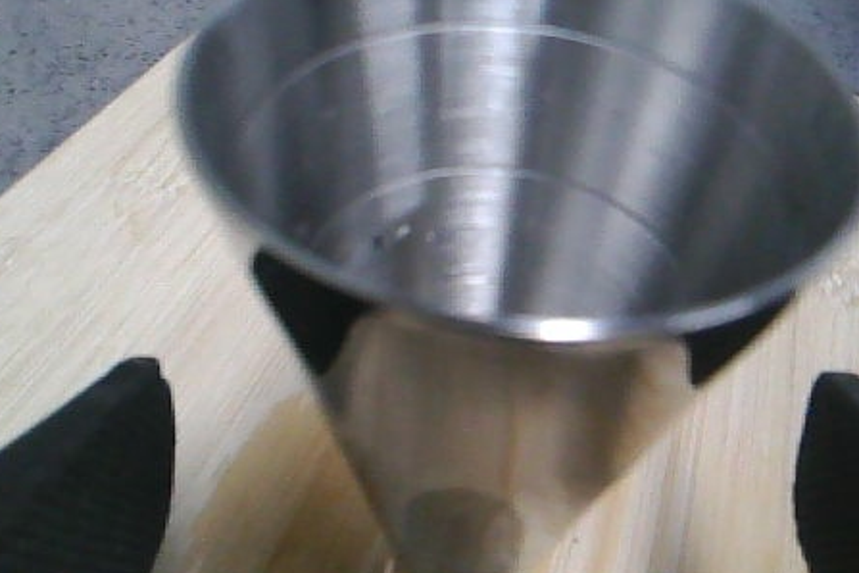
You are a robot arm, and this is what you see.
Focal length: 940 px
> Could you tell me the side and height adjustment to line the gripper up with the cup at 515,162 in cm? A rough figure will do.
right by 0 and up by 4
